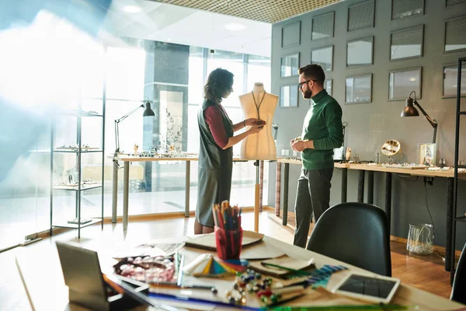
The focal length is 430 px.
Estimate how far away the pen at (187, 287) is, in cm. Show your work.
Edge pixels: (149, 282), (217, 289)
Actual size parallel to the image plane ≈ 17.2 cm
Size in pixels = √((217 - 149)² + (289 - 282)²) = 68 px
Depth = focal length × actual size / size in pixels = 430 × 17.2 / 68 = 108.8 cm
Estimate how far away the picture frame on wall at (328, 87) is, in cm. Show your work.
Edge pixels: (331, 79), (330, 95)
Actual size parallel to the image plane ≈ 22.3 cm
Size in pixels = √((331 - 330)² + (95 - 79)²) = 16 px
Depth = focal length × actual size / size in pixels = 430 × 22.3 / 16 = 599.3 cm
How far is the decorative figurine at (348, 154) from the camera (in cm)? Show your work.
Edge pixels: (349, 147), (347, 160)
Actual size parallel to the image plane ≈ 16.4 cm
Size in pixels = √((349 - 347)² + (160 - 147)²) = 13 px
Depth = focal length × actual size / size in pixels = 430 × 16.4 / 13 = 542.5 cm
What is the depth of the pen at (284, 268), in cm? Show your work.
Edge pixels: (262, 265), (314, 266)
Actual size parallel to the image plane ≈ 15.2 cm
Size in pixels = √((314 - 262)² + (266 - 265)²) = 52 px
Depth = focal length × actual size / size in pixels = 430 × 15.2 / 52 = 125.7 cm
